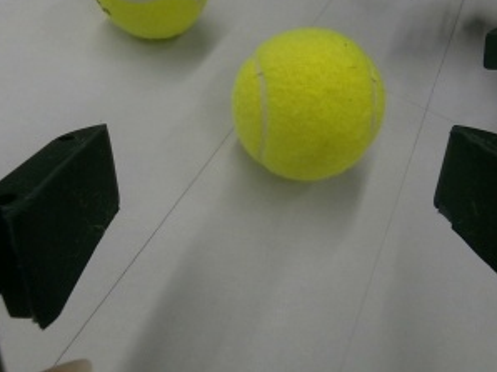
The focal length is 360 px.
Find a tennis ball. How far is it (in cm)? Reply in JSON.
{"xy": [309, 99], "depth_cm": 13.3}
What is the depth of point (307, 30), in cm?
14.6
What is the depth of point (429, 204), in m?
0.188
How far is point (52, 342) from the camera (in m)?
0.128
